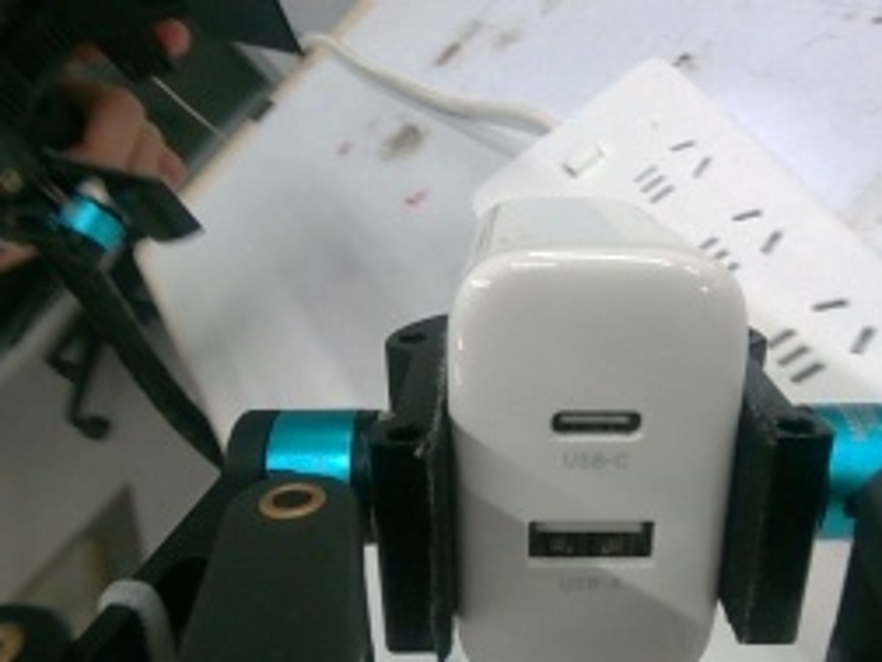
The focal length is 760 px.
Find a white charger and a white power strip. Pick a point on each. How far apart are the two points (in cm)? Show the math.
White charger: at (596, 334), depth: about 8.3 cm
White power strip: at (649, 148), depth: about 24.8 cm
Offset in the image plane: about 8.7 cm
Depth offset = 24.8 - 8.3 = 16.5 cm
Total distance = sqrt(offset in the image plane^2 + depth offset^2) = sqrt(8.7^2 + 16.5^2) = 18.7 cm
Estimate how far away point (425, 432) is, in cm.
8.4
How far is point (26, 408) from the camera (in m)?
2.211
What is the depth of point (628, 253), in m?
0.081
